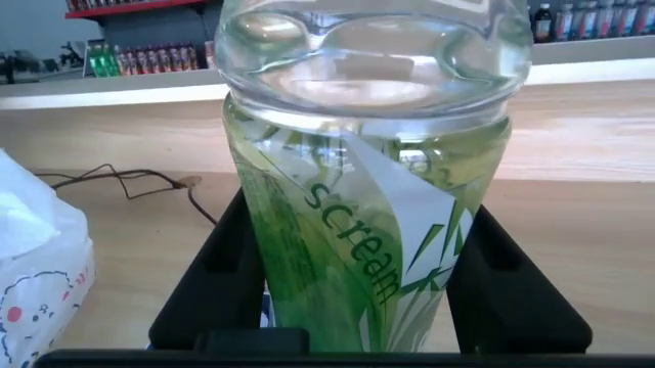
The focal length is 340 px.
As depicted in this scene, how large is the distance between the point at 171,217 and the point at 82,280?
176mm

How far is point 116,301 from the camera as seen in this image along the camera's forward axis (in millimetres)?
345

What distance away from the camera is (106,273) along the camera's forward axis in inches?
15.30

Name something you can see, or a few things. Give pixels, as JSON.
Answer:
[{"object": "bottle", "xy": [368, 193]}]

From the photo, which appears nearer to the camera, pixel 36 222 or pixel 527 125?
pixel 36 222

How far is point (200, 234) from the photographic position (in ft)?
1.46

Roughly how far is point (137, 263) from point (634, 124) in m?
0.61

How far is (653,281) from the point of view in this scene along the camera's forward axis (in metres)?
0.29

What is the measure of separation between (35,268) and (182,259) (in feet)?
0.47

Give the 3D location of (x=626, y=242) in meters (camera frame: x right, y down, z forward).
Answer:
(0.307, 0.061, 0.338)

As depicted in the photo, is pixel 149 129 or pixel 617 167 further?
pixel 149 129

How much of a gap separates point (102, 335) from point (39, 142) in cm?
56.2

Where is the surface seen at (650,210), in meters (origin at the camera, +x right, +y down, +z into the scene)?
(0.369, 0.031, 0.377)

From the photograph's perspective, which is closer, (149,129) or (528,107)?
(528,107)

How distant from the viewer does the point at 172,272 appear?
1.245ft

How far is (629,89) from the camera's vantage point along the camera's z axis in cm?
36.7

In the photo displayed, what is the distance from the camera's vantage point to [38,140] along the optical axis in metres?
0.66

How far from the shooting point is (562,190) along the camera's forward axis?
0.42 metres
